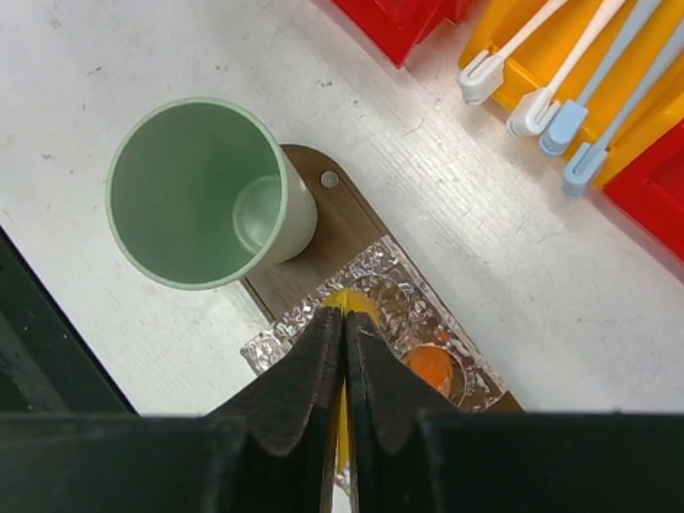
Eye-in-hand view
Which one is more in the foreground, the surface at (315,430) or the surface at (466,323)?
Comparing how far the surface at (315,430) and the surface at (466,323) are from the camera, the nearer is the surface at (315,430).
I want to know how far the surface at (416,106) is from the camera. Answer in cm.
The range from the camera to the surface at (416,106) is 39.5 cm.
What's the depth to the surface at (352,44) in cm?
From where the picture was taken, the surface at (352,44) is about 40.4 cm away.
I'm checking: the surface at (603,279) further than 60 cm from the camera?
No
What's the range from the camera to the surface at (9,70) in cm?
The camera is separated from the surface at (9,70) by 45.6 cm.
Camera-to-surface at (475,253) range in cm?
The range from the camera to the surface at (475,253) is 38.7 cm.
